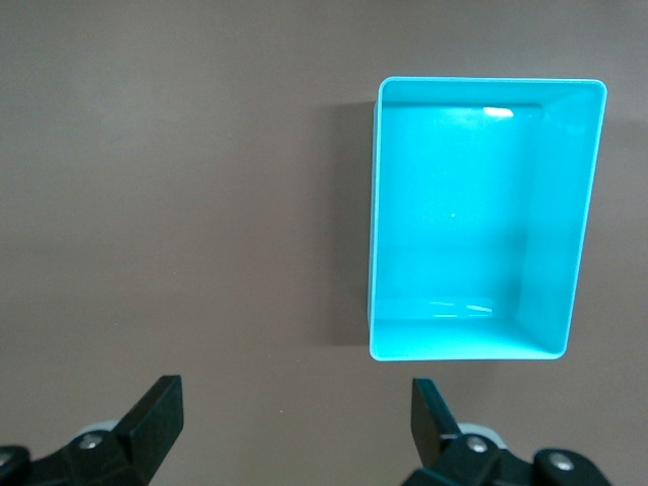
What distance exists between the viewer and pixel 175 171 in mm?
512

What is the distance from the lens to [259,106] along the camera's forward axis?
0.50m

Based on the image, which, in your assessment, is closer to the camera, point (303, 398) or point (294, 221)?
point (294, 221)

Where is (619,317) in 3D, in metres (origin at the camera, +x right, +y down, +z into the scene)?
(0.430, 0.107, 0.570)

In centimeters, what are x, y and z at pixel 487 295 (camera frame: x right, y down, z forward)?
(23.1, 7.2, 56.0)

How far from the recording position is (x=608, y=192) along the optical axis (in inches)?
20.83

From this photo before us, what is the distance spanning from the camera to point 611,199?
53.1 centimetres

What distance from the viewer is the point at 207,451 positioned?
610 mm

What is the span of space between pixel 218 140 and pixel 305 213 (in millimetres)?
146

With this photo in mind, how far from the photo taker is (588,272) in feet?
1.82

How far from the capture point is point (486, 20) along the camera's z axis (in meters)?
0.48

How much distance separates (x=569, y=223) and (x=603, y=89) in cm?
14.7

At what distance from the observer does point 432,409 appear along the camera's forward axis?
0.12 m

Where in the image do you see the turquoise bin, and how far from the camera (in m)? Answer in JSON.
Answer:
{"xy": [552, 222], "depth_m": 0.490}

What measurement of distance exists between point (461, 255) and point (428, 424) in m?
0.46

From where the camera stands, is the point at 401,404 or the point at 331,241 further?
the point at 401,404

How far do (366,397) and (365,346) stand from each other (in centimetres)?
8.5

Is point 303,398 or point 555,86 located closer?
point 555,86
